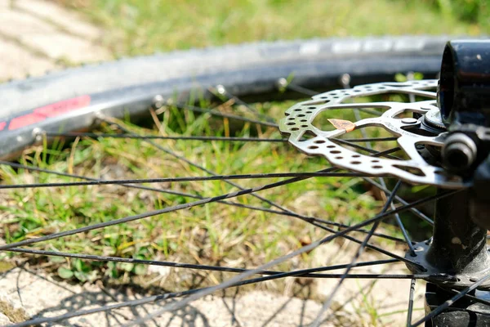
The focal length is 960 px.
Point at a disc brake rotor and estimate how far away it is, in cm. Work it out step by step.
Location: (384, 121)
Edges: (281, 119), (443, 142)
Apparent size = sqrt((443 - 281)**2 + (142 - 119)**2) = 164 px
Actual size ~ 8.4 cm
Depth = focal length * actual size / apparent size = 960 * 8.4 / 164 = 49.2 cm
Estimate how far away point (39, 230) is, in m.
0.63
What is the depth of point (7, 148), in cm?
65.5
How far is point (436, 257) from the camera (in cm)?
52.3
